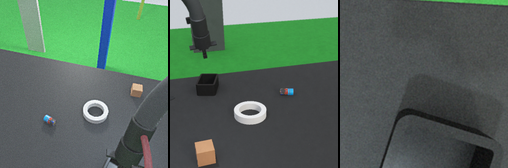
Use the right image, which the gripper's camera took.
Prompt: Using depth, how far is the tray located at [432, 161] from point [387, 77]?
[1] 50 millimeters [2] 74 millimeters [3] 111 millimeters
Response: [2]

Prompt: Tell me how far into the scene the tray located at [432, 161] sits, measured from the camera.
[1] 253 millimeters [2] 131 millimeters [3] 485 millimeters
Response: [1]

Prompt: How far away from the viewer does point [412, 18] sit?
[1] 471 millimeters [2] 253 millimeters
Response: [2]

